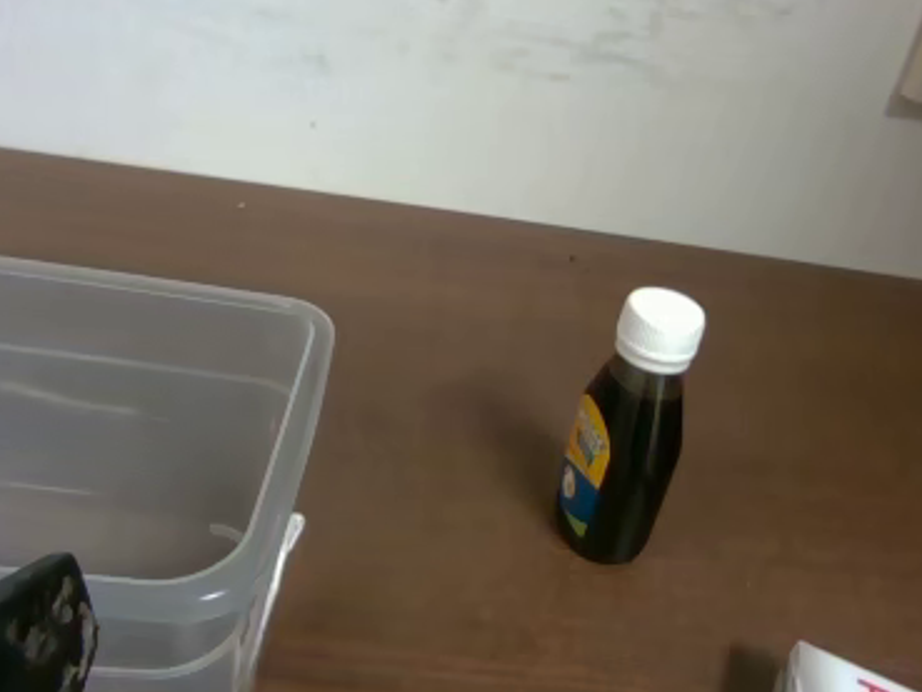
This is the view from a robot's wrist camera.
Question: Which is longer when measured in real life, the dark bottle or the white cap at x=665, y=318?
Answer: the dark bottle

Question: The spot occupied by the white cap at x=665, y=318 is where the dark bottle at x=620, y=458 needs to end up; what move in the camera's left/right, up/down and forward/back directions gets it there? I need it in centimeters.
Answer: right by 1.3 centimetres, up by 5.4 centimetres and back by 1.8 centimetres

